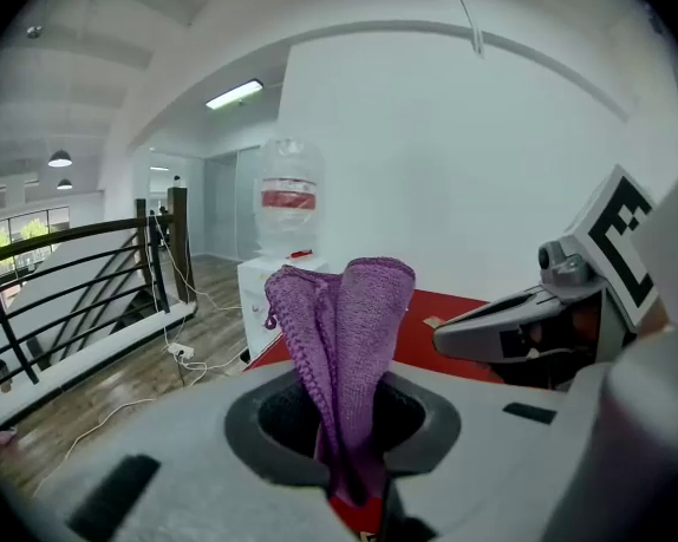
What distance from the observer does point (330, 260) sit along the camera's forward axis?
87.6 cm

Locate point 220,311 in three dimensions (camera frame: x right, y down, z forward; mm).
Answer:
(-1324, 452, 1753)

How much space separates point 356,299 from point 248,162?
3799 millimetres

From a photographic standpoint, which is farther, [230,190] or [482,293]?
[230,190]

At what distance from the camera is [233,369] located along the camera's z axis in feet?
3.621

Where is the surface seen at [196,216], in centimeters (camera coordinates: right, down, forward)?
(-322.9, -123.3, 332.0)

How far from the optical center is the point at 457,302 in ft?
2.233

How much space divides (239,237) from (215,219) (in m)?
0.878

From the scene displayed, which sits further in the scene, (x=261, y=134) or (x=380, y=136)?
(x=261, y=134)

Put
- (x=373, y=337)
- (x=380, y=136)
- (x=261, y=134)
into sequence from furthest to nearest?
(x=261, y=134) > (x=380, y=136) > (x=373, y=337)

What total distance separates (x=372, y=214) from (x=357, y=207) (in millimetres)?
77

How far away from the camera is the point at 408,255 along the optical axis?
0.772 metres

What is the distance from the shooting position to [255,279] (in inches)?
25.08

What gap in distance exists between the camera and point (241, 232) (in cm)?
325.4

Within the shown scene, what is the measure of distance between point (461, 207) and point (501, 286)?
42.2 centimetres

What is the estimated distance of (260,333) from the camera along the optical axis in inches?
27.76

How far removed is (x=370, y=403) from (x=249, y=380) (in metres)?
0.055

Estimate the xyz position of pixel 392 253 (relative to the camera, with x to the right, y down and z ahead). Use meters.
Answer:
(0.244, -0.080, 0.788)

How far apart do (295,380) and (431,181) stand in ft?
2.787

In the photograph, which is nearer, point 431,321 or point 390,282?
point 390,282

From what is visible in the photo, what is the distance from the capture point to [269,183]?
556mm

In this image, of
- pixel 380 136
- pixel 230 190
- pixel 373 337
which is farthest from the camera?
pixel 230 190

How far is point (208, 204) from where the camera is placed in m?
3.391
